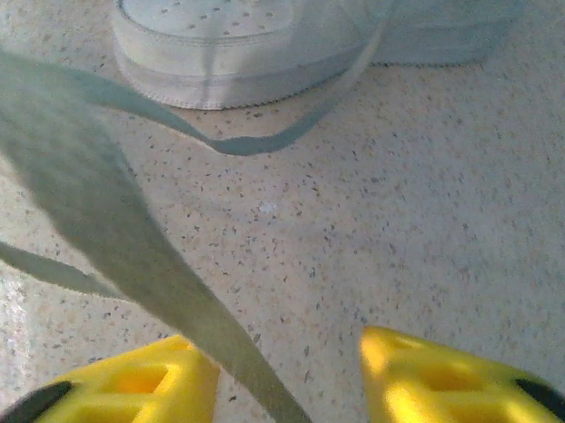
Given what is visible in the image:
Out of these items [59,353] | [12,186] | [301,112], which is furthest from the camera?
[301,112]

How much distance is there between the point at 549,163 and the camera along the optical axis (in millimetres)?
246

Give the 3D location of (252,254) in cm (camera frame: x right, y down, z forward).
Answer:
(-1.7, 2.4, 19.7)

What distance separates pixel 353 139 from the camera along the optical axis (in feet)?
0.764

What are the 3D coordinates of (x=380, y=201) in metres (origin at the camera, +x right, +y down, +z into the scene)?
(0.060, -0.006, 0.218)

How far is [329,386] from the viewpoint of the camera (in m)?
0.177

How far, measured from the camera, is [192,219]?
200 millimetres

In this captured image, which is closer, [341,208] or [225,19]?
[225,19]

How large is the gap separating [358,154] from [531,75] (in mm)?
170

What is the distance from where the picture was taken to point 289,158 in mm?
222

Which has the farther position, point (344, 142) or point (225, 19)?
point (344, 142)

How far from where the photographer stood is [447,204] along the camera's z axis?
22.4cm

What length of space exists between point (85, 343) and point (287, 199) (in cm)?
12.8

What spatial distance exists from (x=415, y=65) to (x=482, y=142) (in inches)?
2.97

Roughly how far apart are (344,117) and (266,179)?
0.235ft

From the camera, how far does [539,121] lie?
10.20 inches

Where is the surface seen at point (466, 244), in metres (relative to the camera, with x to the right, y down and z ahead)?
(0.112, 0.020, 0.215)

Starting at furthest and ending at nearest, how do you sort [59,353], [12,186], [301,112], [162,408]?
[301,112] > [12,186] > [59,353] > [162,408]

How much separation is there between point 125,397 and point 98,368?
0.53 inches

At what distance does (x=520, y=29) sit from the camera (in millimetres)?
294

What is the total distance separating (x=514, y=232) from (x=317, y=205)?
5.02 inches

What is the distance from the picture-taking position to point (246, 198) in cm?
20.8
